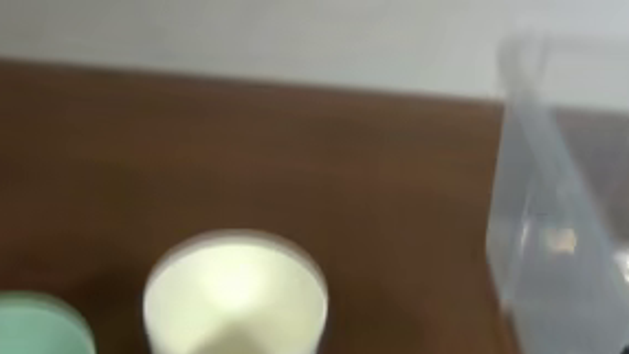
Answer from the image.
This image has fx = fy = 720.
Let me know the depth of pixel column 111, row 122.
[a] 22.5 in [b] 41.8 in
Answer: a
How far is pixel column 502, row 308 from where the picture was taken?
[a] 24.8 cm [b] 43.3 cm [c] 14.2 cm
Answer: b
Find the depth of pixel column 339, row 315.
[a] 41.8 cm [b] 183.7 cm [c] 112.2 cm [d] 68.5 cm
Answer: a
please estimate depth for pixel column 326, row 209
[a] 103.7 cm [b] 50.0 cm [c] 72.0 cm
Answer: b
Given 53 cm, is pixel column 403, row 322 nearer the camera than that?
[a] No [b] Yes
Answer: b
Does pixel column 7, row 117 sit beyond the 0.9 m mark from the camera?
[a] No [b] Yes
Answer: a
